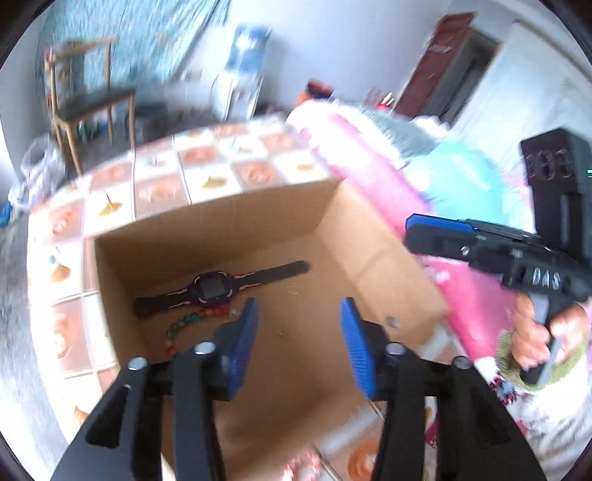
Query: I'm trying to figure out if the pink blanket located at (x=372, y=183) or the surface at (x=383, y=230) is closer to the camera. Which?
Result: the surface at (x=383, y=230)
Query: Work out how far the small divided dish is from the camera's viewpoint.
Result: no small divided dish in this image
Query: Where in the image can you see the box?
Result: (x=387, y=267)
